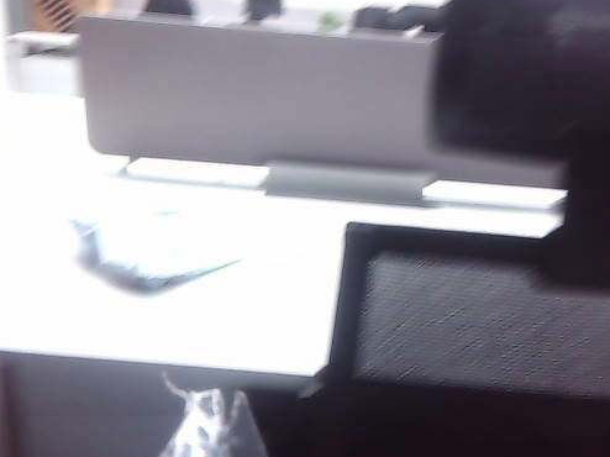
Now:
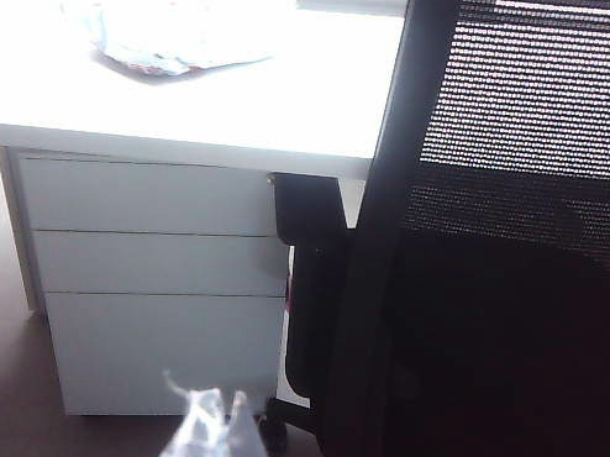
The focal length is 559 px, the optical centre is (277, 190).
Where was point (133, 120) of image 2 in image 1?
[121, 340]
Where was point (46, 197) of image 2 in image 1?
[33, 380]
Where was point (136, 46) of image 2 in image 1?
[125, 262]
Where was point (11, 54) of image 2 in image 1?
[16, 266]
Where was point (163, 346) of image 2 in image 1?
out of view
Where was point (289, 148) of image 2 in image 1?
[251, 367]
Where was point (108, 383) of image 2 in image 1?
out of view
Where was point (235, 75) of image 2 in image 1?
[208, 282]
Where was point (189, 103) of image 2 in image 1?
[168, 317]
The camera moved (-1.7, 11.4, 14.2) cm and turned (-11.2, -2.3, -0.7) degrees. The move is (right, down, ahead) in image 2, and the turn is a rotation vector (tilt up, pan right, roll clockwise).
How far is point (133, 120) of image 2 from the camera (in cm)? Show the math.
Match in image 1: (121, 340)
Lens distortion: small
Without the rotation = (121, 340) rotated by (11.2, 2.3, 0.7) degrees = (148, 225)
Disparity in y = 225 − 120 = 105 px
Pixels from centre = 225 − 190 = 35 px
Depth = (focal length × move down − pixels from centre × move ahead) ÷ disparity = (559 × 11.4 − 35 × 14.2) ÷ 105 = (6372.6 − 497) ÷ 105 = 5875.6 ÷ 105 = 56.0 cm
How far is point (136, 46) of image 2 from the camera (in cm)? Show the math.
Match in image 1: (125, 262)
Lens distortion: small
Without the rotation = (125, 262) rotated by (11.2, 2.3, 0.7) degrees = (150, 150)
Disparity in y = 150 − 46 = 104 px
Pixels from centre = 150 − 190 = -40 px
Depth = (focal length × move down − pixels from centre × move ahead) ÷ disparity = (559 × 11.4 − (-40) × 14.2) ÷ 104 = (6372.6 − (-568)) ÷ 104 = 6940.6 ÷ 104 = 66.7 cm
